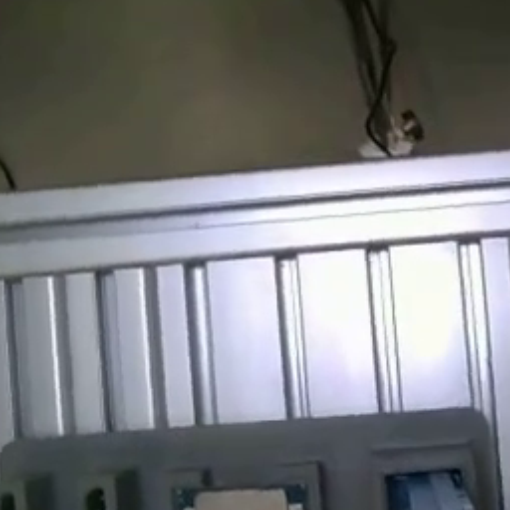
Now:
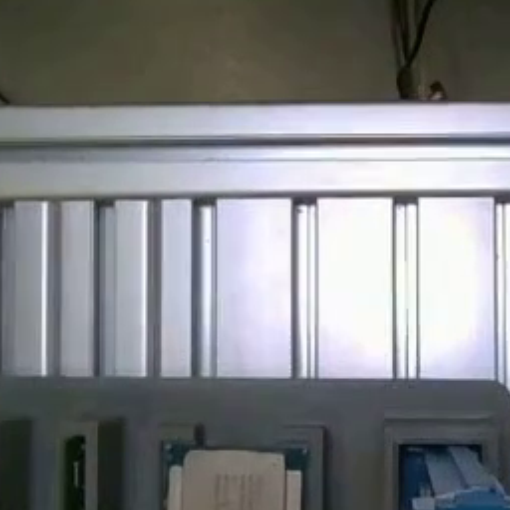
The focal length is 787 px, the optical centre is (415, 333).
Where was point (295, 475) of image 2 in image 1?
[297, 508]
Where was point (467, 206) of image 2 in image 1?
[433, 250]
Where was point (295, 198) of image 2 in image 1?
[277, 255]
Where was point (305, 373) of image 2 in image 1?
[299, 413]
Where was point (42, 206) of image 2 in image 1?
[48, 280]
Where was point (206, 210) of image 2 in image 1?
[197, 271]
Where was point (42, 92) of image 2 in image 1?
[29, 144]
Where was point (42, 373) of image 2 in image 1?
[60, 433]
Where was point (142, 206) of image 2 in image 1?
[138, 273]
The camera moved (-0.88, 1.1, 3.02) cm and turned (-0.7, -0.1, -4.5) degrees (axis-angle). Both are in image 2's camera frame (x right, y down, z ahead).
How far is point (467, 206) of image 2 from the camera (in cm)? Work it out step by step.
Same point in image 1: (433, 250)
Lens distortion: small
Corrected for the turn = (433, 250) rotated by (0.7, 0.1, 4.5) degrees = (441, 242)
Parallax in y = 242 - 206 = 36 px
Pixels from centre = 242 - 333 = -91 px
Depth = (focal length · move down - pixels from centre · move ahead) / parallax = (787 · 1.1 - (-91) · 3.02) / 36 = (865.7 - (-274.82)) / 36 = 1140.52 / 36 = 31.7 cm
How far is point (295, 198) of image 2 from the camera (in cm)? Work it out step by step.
Same point in image 1: (277, 255)
Lens distortion: small
Corrected for the turn = (277, 255) rotated by (0.7, 0.1, 4.5) degrees = (285, 235)
Parallax in y = 235 - 198 = 37 px
Pixels from centre = 235 - 333 = -98 px
Depth = (focal length · move down - pixels from centre · move ahead) / parallax = (787 · 1.1 - (-98) · 3.02) / 37 = (865.7 - (-295.96)) / 37 = 1161.66 / 37 = 31.4 cm
